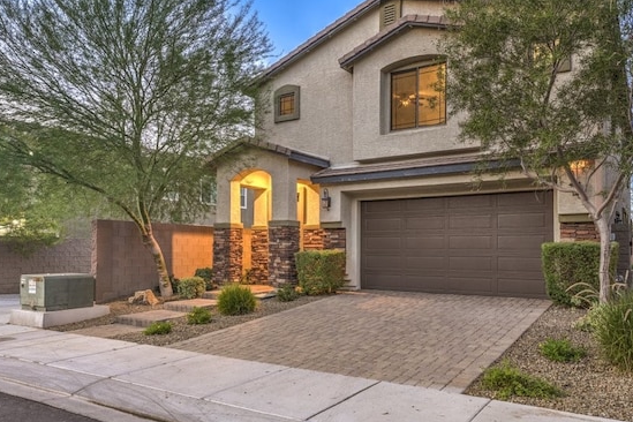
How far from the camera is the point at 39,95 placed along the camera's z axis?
10504 millimetres

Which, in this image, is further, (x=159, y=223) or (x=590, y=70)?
(x=159, y=223)

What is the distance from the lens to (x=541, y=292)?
11.5 m

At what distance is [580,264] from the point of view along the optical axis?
9.92m

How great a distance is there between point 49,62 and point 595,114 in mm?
10469

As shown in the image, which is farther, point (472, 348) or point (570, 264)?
point (570, 264)

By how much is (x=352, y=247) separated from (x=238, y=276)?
359 cm

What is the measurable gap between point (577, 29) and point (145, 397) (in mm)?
7750

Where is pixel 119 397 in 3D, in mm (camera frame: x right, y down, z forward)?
(-2220, 2100, 5716)

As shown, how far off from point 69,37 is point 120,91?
1.40 metres

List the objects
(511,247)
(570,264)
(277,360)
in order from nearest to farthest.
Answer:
1. (277,360)
2. (570,264)
3. (511,247)

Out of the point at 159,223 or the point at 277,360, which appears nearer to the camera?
the point at 277,360

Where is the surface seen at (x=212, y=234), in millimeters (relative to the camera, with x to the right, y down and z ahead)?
(-3480, 792, 16886)

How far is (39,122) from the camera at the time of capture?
10682 millimetres

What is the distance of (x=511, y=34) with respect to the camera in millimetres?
7822

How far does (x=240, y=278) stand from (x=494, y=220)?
750 cm

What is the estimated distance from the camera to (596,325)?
6104 mm

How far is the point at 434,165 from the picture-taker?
40.3 ft

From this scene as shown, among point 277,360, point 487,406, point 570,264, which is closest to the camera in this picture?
point 487,406

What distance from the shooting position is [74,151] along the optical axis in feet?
35.5

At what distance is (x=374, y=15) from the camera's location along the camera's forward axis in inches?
589

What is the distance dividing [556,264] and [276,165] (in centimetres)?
751

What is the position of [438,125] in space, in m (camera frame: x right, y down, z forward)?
(3.18, -2.24, 12.83)
